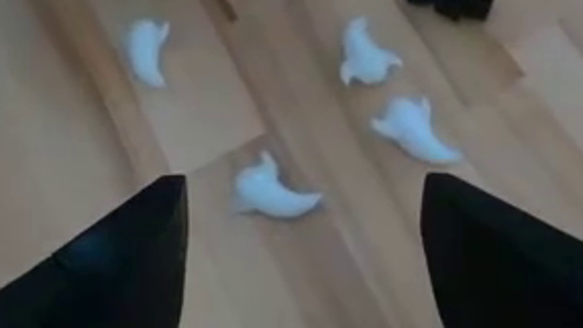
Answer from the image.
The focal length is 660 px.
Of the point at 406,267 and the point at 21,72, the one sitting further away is the point at 21,72.
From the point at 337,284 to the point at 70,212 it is 0.11 m.
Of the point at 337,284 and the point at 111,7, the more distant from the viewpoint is the point at 111,7.
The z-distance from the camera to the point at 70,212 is 0.27 m.
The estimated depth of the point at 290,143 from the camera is 0.26 m.
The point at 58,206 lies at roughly 0.27 m from the camera.
